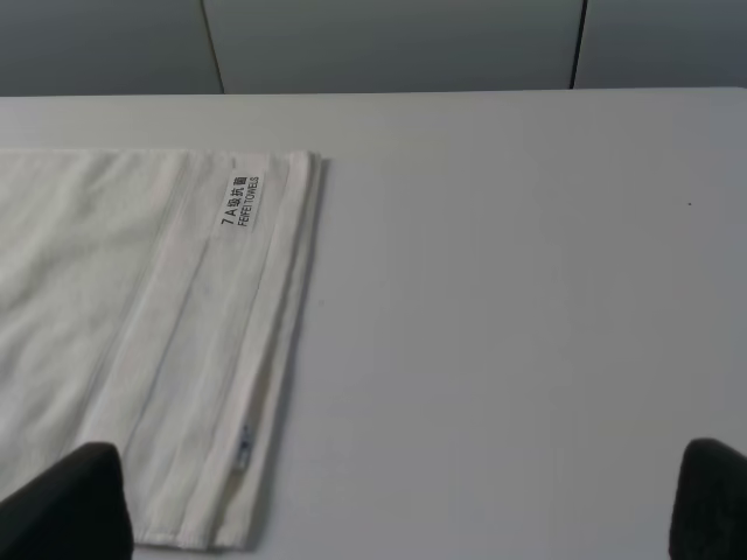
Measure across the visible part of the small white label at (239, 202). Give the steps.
True span ≈ 2.9 cm
Endpoints: (224, 199), (258, 206)
Apparent span = √((258 − 224)² + (206 − 199)²) = 35 px
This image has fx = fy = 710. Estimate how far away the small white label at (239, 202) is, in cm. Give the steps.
Distance = focal length × true span ÷ apparent span = 710 × 2.9 ÷ 35 = 58.8 cm
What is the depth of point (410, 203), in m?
0.546
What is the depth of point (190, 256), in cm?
52.0
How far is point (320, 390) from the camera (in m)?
0.438
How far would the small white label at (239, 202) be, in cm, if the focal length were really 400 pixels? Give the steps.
Distance = focal length × true span ÷ apparent span = 400 × 2.9 ÷ 35 = 33.1 cm
